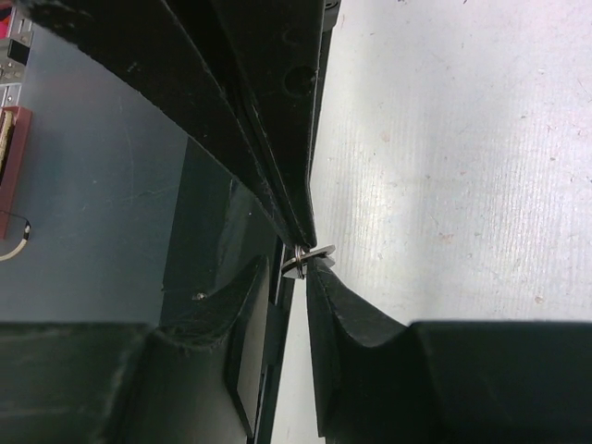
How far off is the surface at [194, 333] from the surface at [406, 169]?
approx 27.6 centimeters
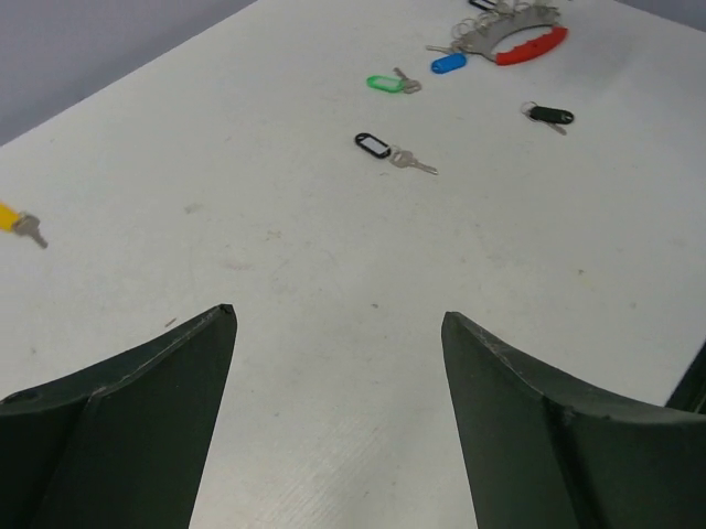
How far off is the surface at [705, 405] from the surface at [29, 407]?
approx 42.6 centimeters
